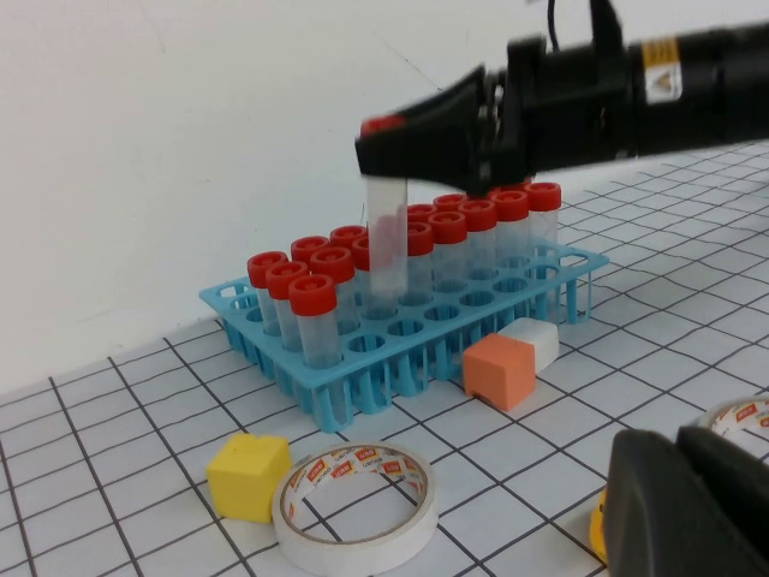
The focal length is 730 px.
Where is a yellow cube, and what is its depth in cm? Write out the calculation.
Location: (246, 471)
Opposite edges: (241, 518), (253, 436)
Size in the image = sqrt((253 - 241)**2 + (518 - 436)**2) = 83 px
Real size ~ 4.7 cm
Depth = focal length * real size / size in the image = 730 * 4.7 / 83 = 41.3 cm
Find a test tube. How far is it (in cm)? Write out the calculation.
Location: (449, 225)
Opposite edges: (447, 212), (447, 291)
Size in the image = 291 - 212 = 79 px
Real size ~ 6.1 cm
Depth = focal length * real size / size in the image = 730 * 6.1 / 79 = 56.4 cm
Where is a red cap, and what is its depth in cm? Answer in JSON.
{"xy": [257, 265], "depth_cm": 52.2}
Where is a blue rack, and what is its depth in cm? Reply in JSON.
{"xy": [393, 355], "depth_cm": 49.1}
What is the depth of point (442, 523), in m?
0.403
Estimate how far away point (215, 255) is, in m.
0.684
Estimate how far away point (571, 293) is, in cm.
59.0
